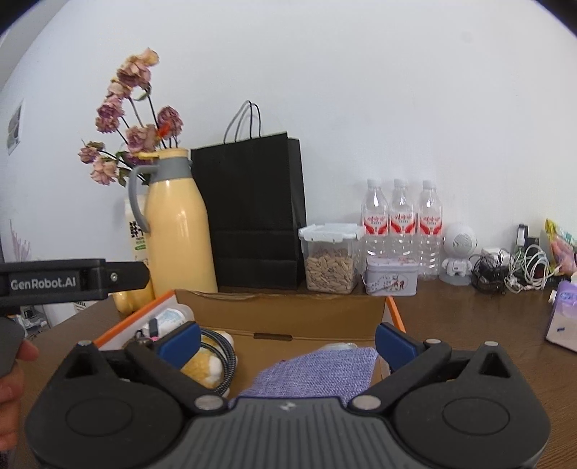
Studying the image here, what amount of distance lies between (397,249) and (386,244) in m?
0.029

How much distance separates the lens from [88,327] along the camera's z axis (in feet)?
1.353

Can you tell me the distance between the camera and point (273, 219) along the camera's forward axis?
55.1cm

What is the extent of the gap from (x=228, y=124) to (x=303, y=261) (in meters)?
0.410

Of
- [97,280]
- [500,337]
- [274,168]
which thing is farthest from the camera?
[274,168]

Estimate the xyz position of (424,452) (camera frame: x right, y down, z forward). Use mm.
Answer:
(26, 37, 37)

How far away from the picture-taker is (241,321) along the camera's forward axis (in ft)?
1.296

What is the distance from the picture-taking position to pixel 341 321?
1.184 ft

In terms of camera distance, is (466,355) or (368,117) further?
(368,117)

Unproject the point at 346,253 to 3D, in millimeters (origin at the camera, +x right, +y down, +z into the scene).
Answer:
(110, -12, 509)

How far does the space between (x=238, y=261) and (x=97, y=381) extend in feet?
1.811

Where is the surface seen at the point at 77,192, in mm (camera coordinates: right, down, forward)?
(-912, -293, 862)

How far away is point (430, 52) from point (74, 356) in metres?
0.791

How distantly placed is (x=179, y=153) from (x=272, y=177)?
197mm

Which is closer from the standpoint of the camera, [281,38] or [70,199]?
[281,38]

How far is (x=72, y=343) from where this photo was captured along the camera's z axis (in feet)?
1.152

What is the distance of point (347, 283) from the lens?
1.715ft

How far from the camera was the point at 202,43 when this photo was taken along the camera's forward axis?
578 mm

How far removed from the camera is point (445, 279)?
54.5cm

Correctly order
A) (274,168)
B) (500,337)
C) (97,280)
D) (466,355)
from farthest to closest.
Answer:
1. (274,168)
2. (500,337)
3. (97,280)
4. (466,355)

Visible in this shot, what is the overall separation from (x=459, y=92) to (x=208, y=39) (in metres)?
0.707

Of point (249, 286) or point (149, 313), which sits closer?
point (149, 313)

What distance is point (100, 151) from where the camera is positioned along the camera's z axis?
574mm
